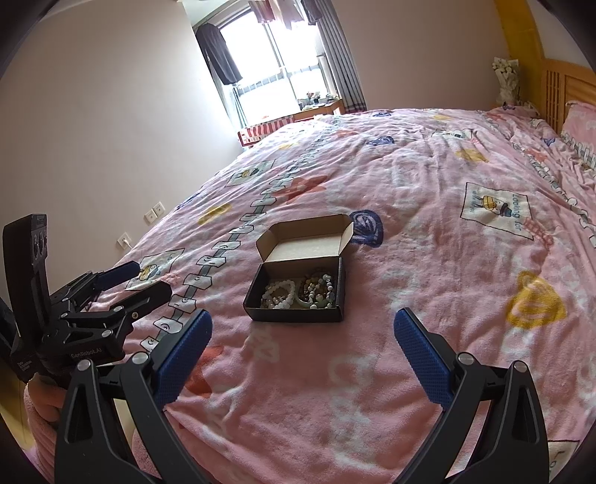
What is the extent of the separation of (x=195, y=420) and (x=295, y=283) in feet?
0.952

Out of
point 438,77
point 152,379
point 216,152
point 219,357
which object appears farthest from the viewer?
point 216,152

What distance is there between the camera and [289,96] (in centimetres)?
252.9

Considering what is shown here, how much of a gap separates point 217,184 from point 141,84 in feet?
4.766

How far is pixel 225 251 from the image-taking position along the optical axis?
20.64 inches

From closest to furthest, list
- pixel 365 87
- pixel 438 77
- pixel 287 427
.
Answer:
pixel 287 427
pixel 438 77
pixel 365 87

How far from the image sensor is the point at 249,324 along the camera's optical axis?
13.93 inches

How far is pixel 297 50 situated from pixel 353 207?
9.179ft

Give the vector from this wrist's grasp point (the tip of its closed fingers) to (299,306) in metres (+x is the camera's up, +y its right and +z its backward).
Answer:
(-0.062, -0.003, -0.227)

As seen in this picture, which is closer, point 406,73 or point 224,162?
point 406,73

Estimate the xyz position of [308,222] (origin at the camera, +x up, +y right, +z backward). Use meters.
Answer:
(0.049, 0.016, -0.486)

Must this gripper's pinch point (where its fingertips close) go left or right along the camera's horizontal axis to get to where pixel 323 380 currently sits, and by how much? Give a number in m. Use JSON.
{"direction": "right", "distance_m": 0.029}

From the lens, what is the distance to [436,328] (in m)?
0.253

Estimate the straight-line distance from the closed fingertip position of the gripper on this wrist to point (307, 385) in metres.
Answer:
0.195

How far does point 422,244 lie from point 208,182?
95.3 cm

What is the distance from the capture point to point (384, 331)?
0.280m

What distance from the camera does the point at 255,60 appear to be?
2305 millimetres

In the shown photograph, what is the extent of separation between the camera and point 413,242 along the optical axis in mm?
394

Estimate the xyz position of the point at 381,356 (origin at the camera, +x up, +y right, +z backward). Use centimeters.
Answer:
(-14.0, 10.3, -25.3)

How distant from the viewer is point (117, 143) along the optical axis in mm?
1152

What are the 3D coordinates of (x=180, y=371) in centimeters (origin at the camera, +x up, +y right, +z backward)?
(-5.3, -5.1, -7.6)

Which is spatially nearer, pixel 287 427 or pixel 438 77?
pixel 287 427

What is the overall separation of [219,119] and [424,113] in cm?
193.8

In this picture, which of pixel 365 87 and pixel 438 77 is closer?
pixel 438 77

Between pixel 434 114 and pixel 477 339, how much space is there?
1.275 meters

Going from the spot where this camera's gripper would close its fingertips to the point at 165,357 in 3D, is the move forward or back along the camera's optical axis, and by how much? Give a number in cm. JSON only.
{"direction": "back", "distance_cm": 5.8}

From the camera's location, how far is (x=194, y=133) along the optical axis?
177.6 centimetres
